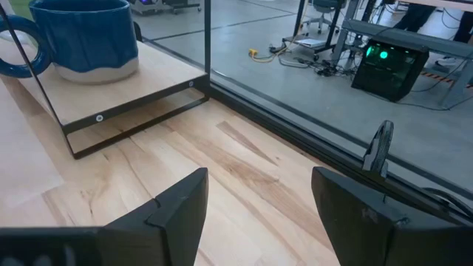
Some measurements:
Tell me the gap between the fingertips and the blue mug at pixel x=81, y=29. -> The blue mug at pixel x=81, y=29 sits 280 mm from the gripper's fingertips.
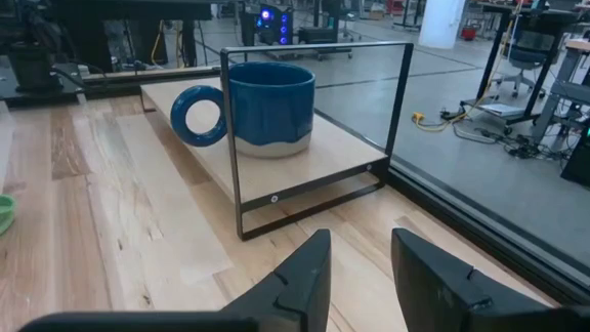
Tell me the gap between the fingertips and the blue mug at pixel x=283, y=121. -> The blue mug at pixel x=283, y=121 sits 281 mm from the gripper's fingertips.
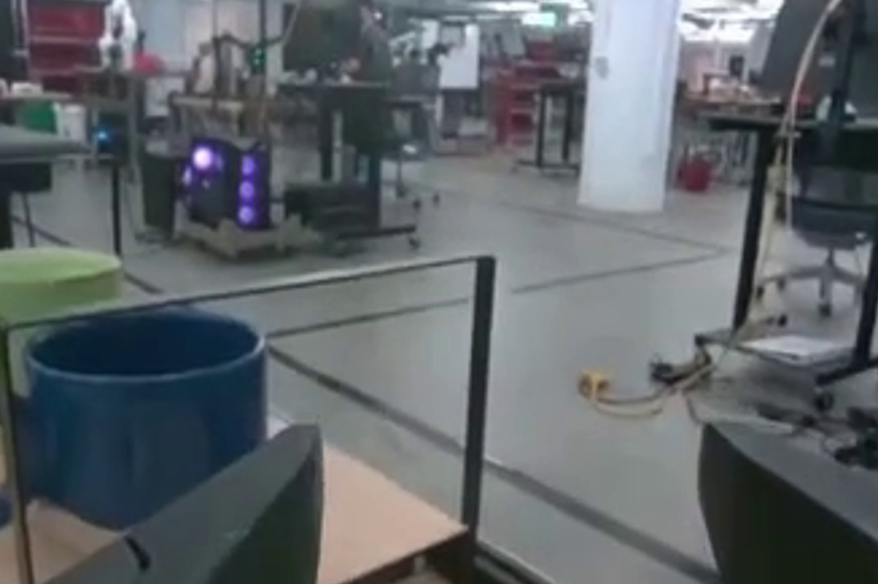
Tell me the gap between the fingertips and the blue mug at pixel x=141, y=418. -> The blue mug at pixel x=141, y=418 sits 280 mm from the gripper's fingertips.
